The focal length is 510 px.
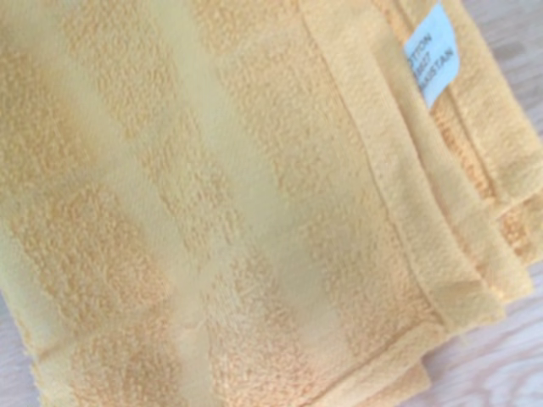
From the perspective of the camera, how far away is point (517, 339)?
188 mm

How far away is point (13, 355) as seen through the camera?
0.206 meters

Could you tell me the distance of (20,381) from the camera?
20.5 centimetres

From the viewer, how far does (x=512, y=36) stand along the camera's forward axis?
0.621 ft

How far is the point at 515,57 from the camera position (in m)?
0.189

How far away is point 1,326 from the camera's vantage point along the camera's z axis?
0.676 ft

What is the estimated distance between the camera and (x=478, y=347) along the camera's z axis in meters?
0.187

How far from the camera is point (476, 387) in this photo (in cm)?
18.8

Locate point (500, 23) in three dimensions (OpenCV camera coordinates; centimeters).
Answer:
(8.2, -6.8, 19.0)

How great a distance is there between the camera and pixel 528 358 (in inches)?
7.40
